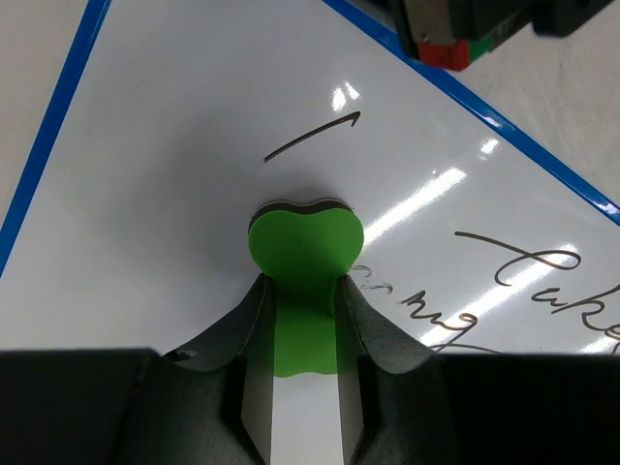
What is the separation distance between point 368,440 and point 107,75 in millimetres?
135

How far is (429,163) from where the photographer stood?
0.473 feet

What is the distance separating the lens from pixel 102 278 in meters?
0.155

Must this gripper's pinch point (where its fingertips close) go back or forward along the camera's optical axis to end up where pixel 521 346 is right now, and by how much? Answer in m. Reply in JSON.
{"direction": "forward", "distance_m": 0.030}

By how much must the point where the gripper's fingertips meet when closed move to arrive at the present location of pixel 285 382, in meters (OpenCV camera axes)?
(-0.011, 0.051, 0.029)

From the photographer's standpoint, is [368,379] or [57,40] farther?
[57,40]

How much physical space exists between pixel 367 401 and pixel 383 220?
98 millimetres

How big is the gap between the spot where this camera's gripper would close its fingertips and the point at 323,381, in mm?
59

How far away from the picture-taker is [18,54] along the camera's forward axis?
0.124m

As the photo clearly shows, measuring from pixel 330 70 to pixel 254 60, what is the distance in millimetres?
26

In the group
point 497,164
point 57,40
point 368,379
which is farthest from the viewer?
point 497,164

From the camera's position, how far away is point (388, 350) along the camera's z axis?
0.251 feet

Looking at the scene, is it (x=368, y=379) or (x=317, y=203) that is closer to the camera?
(x=368, y=379)

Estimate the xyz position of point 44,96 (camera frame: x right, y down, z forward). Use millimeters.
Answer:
(-92, -49, 129)

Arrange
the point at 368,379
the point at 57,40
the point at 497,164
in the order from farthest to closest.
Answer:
1. the point at 497,164
2. the point at 57,40
3. the point at 368,379

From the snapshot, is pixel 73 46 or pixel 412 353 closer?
pixel 412 353

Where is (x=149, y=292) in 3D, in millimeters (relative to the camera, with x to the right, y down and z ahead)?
(-68, 22, 158)

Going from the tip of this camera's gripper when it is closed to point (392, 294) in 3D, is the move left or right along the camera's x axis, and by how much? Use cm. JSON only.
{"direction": "right", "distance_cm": 3.6}

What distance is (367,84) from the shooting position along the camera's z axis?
0.434 ft

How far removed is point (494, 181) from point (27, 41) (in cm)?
17.2

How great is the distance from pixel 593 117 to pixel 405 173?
0.074 m

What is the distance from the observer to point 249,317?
0.099 metres

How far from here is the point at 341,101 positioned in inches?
5.27

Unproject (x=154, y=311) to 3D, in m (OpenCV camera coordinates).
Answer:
(-0.068, 0.031, 0.162)

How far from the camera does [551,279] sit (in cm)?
16.7

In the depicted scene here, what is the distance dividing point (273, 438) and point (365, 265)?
4.18 inches

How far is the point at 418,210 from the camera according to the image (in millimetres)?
151
